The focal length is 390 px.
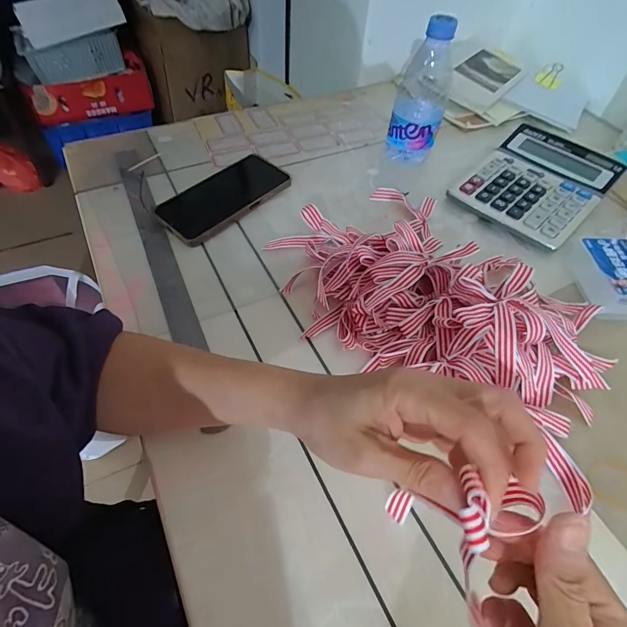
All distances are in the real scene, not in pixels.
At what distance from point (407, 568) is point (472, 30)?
0.894m

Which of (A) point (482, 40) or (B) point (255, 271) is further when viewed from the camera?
(A) point (482, 40)

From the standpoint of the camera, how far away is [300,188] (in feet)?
1.665

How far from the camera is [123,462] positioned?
99.2 centimetres

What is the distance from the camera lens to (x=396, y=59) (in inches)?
29.65

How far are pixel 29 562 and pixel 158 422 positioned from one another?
108 mm

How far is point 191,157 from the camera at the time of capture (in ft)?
1.750

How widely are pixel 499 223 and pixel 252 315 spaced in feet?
1.058

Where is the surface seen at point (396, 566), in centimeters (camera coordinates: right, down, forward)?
(5.7, 17.5, 27.0)

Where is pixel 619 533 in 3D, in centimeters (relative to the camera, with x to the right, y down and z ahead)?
(22.1, 16.0, 29.0)

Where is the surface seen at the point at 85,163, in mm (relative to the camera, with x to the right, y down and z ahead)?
(-308, -202, 520)

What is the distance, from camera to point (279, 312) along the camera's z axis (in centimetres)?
38.4

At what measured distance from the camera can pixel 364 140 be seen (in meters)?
0.594

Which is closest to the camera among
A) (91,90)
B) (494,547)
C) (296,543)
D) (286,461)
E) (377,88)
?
(494,547)

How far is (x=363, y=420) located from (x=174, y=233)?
33.0cm

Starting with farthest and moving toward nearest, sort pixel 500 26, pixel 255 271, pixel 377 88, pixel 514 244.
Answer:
pixel 500 26, pixel 377 88, pixel 514 244, pixel 255 271

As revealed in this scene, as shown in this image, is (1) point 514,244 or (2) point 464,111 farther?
(2) point 464,111

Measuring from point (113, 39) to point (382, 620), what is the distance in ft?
6.598

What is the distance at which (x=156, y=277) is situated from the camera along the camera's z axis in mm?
402

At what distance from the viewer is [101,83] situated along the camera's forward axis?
5.137 ft

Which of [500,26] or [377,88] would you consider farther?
[500,26]

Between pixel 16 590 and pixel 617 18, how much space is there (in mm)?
1205

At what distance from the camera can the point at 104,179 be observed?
49.3 cm
